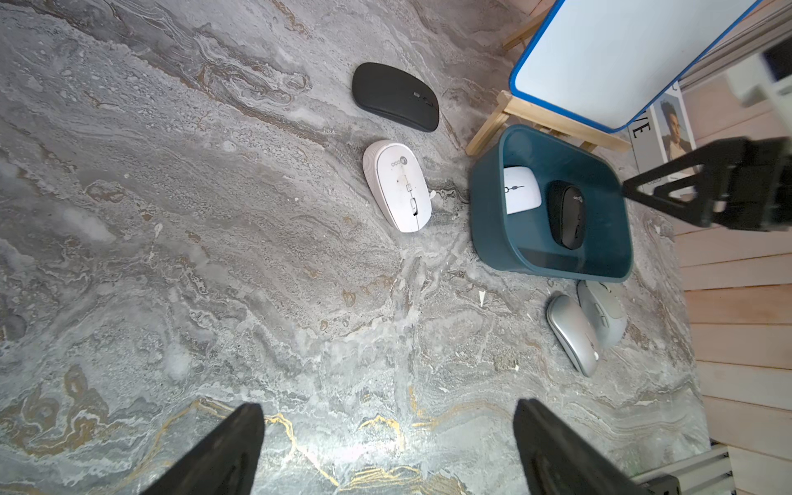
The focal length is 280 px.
To widen the gap between the dark mouse at pixel column 394, row 95 and the grey-white mouse at pixel column 570, row 325 by moving only the grey-white mouse at pixel column 570, row 325, should it be shoved right or left in the image?

Right.

To drag a cursor across this photo from the grey-white mouse at pixel column 570, row 325 to the dark mouse at pixel column 394, row 95, which way would you move the mouse, right or left?

Left.

